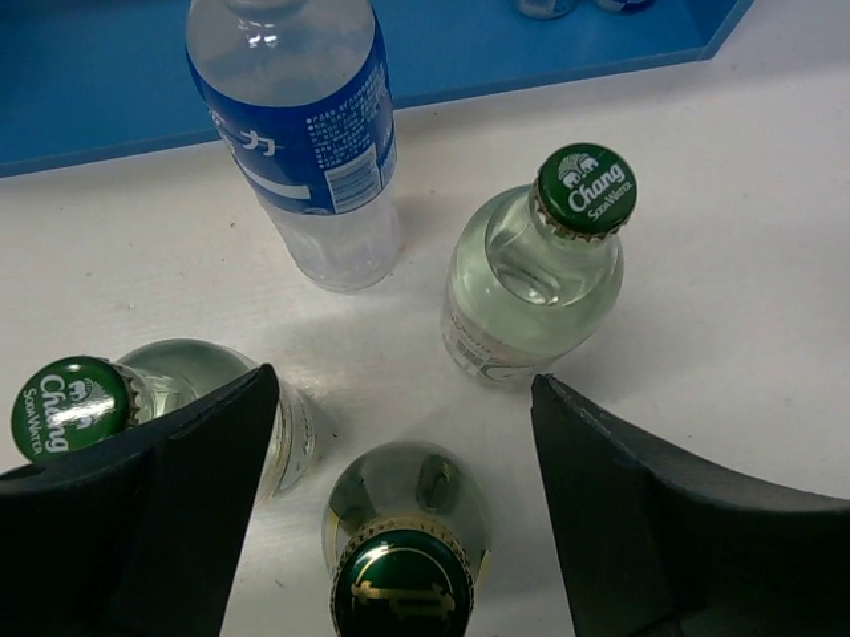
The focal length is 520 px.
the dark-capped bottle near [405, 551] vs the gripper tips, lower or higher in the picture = lower
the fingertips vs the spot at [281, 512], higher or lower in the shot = higher
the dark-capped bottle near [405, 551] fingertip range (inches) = 2.3
